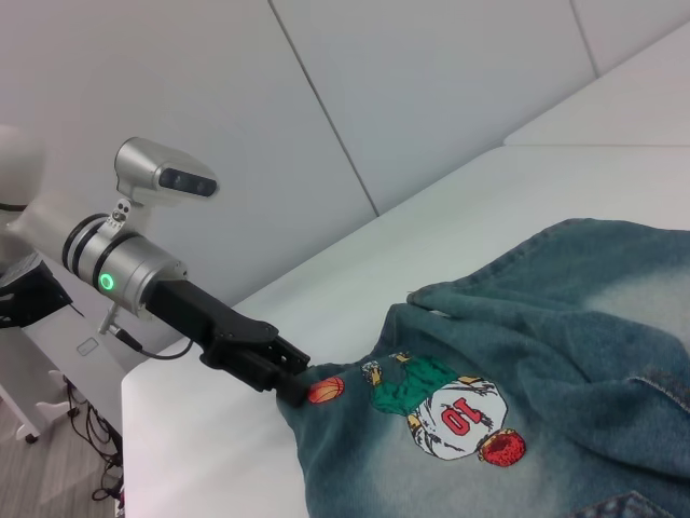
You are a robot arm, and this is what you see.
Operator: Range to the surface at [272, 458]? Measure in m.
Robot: ~0.49 m.
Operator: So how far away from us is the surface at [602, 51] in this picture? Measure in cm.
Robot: ~96 cm.
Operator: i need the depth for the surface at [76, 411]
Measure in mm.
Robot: ~2628 mm.
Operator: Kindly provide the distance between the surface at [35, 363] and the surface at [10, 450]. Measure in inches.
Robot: ~14 in.
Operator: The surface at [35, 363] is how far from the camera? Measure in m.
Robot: ~2.67 m.
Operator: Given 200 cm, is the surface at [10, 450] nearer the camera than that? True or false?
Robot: False.
